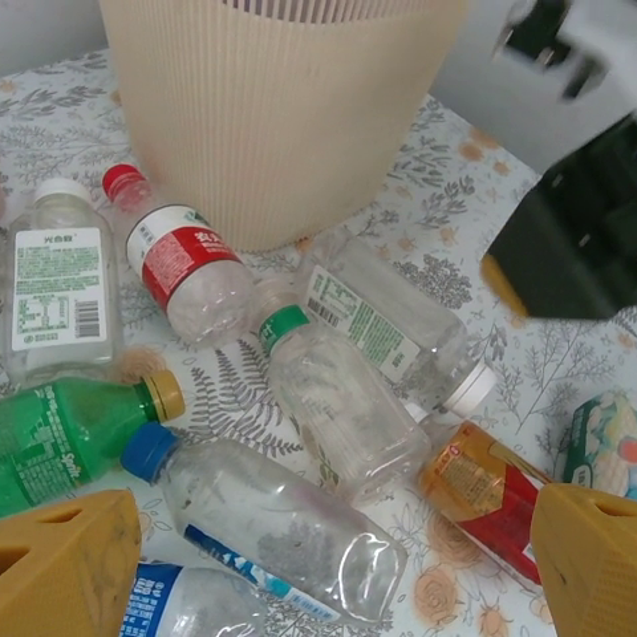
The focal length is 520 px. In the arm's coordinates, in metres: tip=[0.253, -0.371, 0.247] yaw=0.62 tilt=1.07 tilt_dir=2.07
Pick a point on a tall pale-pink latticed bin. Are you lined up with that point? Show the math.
Tall pale-pink latticed bin: at (270, 109)
Where the gripper would land, going straight down: (251, 618)
Gap right in the image ≈ -0.017 m (measured in the arm's xy plane; from this camera angle, the point appears right of the landing spot)
Gap up in the image ≈ 0.254 m
Image right, in the arm's axes = (cos(yaw), sin(yaw)) = (cos(0.62), sin(0.62)) = (0.814, 0.581)
Image up, in the arm's axes = (-sin(yaw), cos(yaw)) = (-0.581, 0.814)
Move = gap right * image right + gap up * image up = -0.017 * (0.814, 0.581) + 0.254 * (-0.581, 0.814) = (-0.161, 0.197) m
New position = tip + move = (0.253, -0.371) + (-0.161, 0.197) = (0.092, -0.174) m
Length of the move = sqrt((-0.161)^2 + 0.197^2) = 0.254 m
Lined up (within 0.02 m)? 0.254 >= 0.02, so no
